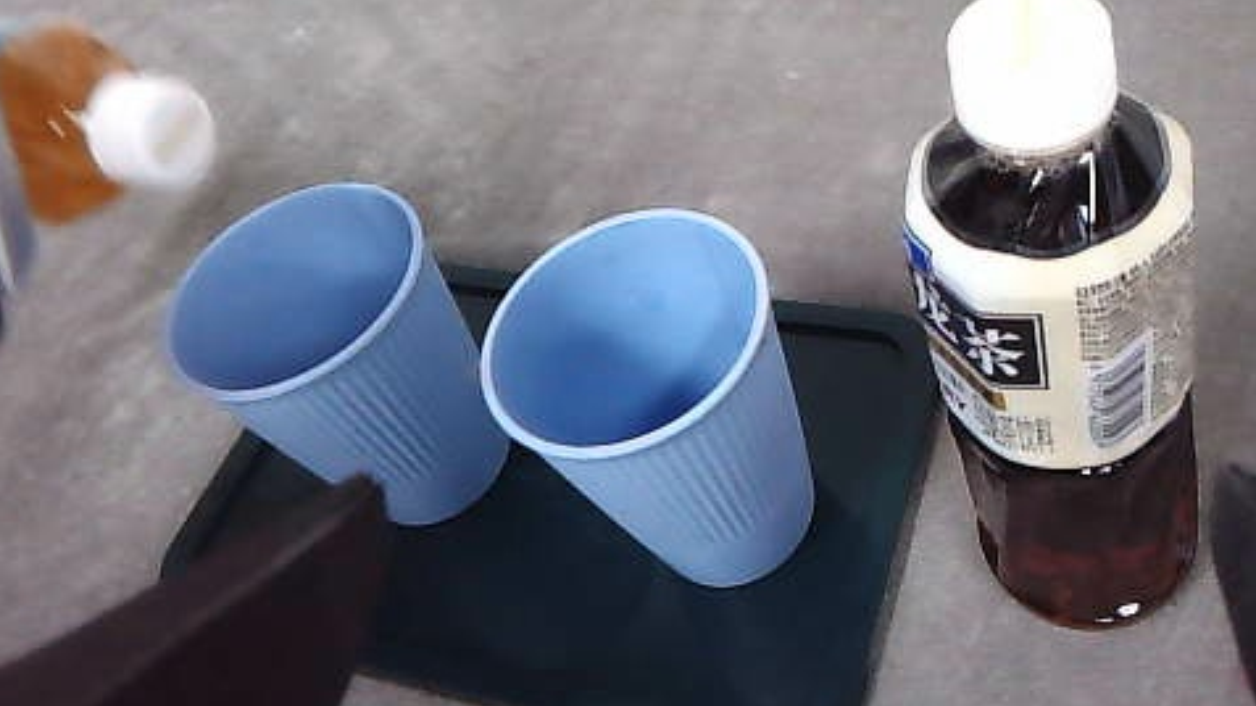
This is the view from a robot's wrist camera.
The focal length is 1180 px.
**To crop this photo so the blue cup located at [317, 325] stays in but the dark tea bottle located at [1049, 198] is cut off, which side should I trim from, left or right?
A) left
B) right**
B) right

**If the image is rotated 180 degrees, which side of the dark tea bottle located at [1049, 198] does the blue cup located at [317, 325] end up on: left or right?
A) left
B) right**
B) right

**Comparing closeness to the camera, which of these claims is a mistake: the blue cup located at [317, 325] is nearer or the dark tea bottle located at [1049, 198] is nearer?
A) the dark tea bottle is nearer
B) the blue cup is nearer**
B) the blue cup is nearer

